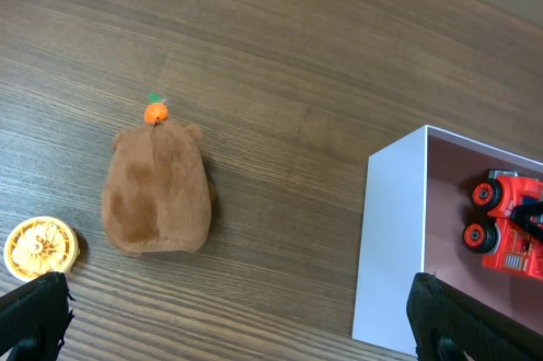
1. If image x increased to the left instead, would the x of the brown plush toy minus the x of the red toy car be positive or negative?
Positive
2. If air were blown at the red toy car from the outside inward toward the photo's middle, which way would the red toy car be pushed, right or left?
Left
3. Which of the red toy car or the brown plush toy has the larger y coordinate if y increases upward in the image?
The brown plush toy
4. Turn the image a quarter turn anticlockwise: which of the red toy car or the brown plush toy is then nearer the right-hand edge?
The red toy car
